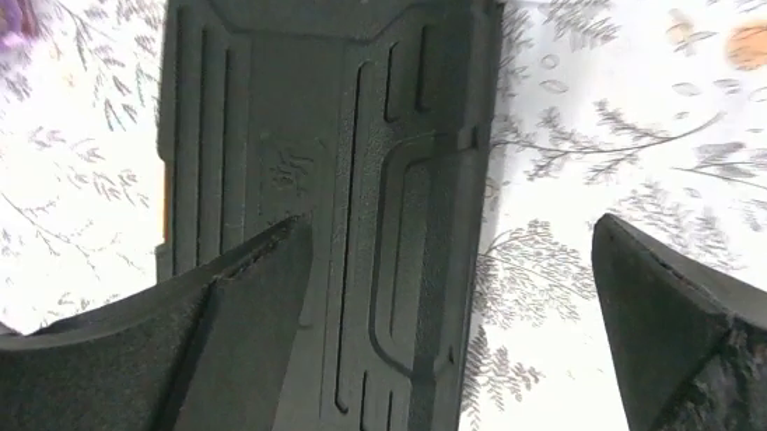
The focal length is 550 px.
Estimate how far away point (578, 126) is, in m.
0.246
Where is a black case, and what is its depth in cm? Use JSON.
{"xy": [333, 48], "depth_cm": 20.5}
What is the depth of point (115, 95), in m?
0.324
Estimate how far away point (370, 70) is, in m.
0.202
